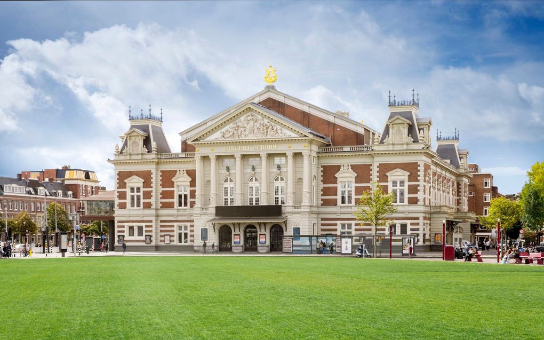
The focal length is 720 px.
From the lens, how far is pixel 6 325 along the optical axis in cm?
2042

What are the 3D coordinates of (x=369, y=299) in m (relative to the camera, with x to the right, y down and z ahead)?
(3.42, 4.54, 25.14)

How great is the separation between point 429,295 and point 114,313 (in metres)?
11.4

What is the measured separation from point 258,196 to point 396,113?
17.8 metres

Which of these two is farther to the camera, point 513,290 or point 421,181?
point 421,181

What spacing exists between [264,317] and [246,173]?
193 ft

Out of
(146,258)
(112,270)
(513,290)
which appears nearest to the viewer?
(513,290)

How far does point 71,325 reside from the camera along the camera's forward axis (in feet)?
66.0

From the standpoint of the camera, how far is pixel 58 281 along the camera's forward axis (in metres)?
34.7

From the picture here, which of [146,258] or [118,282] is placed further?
[146,258]

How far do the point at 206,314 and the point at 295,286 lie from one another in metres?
8.38

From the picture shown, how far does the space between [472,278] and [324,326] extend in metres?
16.7

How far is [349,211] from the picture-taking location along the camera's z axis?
78062 mm

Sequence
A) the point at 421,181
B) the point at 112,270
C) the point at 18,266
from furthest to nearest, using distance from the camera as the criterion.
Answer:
the point at 421,181
the point at 18,266
the point at 112,270

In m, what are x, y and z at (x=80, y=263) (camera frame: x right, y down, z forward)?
(-13.80, 6.78, 51.62)

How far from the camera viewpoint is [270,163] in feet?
258

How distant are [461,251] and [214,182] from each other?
28875 mm

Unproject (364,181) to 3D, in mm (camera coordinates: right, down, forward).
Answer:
(10059, 1218, 77750)

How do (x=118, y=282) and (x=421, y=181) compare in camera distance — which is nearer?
(x=118, y=282)

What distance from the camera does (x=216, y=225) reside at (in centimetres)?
7969

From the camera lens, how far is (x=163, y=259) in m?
57.3

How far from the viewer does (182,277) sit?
3469 cm

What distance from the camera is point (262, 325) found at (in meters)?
19.7
